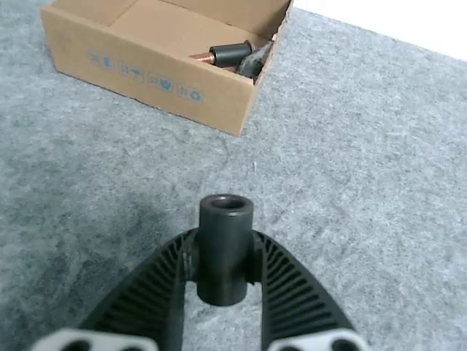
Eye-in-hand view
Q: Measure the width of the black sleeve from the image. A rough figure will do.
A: 18 mm
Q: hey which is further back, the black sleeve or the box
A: the box
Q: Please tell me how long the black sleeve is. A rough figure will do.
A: 40 mm
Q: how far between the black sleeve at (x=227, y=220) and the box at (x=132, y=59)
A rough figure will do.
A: 161 mm
